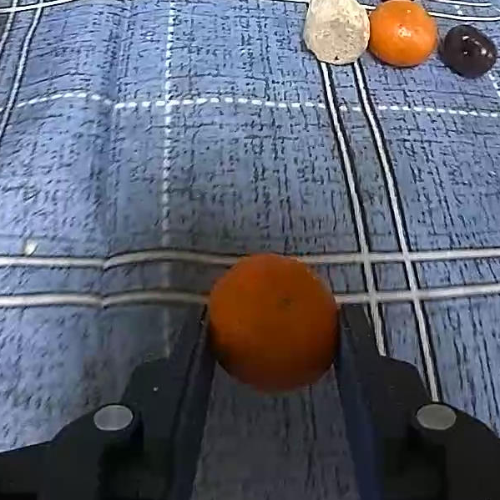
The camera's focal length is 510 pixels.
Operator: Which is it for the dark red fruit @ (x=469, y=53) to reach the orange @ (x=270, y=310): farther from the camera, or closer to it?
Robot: closer
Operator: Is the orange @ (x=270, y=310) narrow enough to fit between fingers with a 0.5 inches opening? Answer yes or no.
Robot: no
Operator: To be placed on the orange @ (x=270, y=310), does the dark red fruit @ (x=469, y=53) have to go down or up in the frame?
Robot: down
